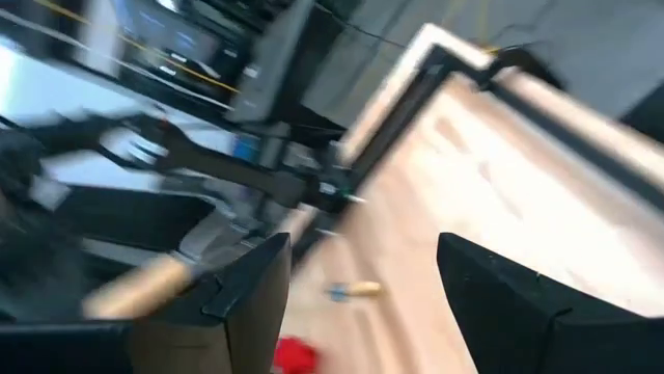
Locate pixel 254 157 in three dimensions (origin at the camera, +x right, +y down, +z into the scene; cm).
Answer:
(-30.8, -11.0, 122.8)

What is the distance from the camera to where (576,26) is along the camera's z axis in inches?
51.95

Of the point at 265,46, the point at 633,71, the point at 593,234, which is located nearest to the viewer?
the point at 593,234

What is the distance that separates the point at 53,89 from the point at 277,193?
3475 millimetres

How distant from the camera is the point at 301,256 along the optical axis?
0.821 metres

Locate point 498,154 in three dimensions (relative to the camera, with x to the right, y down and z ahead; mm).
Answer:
(220, -46, 460)

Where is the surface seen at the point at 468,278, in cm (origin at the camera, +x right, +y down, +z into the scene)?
(3.3, 2.3, 8.5)

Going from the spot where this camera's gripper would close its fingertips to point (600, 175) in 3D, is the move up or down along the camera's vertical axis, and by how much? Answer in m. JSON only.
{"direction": "up", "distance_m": 0.031}

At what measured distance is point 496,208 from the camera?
43.5 centimetres

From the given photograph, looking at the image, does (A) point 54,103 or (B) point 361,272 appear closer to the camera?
(B) point 361,272

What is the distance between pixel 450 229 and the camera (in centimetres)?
48.5

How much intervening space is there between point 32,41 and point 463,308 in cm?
401.3

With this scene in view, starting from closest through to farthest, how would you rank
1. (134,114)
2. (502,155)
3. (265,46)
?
(502,155) → (134,114) → (265,46)

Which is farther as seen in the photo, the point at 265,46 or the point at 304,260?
the point at 265,46

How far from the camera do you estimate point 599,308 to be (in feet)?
0.197

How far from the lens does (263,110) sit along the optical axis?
1140 millimetres

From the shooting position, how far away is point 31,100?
2.936 metres

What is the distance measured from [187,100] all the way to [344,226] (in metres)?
3.153

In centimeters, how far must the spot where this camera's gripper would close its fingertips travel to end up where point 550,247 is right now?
33.9

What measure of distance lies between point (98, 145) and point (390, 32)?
2.547 m

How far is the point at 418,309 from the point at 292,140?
800 millimetres

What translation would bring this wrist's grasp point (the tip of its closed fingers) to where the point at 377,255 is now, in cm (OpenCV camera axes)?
(5.9, 10.3, 49.4)

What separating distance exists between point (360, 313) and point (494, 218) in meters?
0.288

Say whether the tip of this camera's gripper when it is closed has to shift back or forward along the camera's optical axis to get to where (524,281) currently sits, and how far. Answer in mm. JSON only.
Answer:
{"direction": "back", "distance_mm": 38}

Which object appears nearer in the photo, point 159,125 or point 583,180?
point 583,180

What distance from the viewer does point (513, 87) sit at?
0.461 meters

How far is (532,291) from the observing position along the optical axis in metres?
0.066
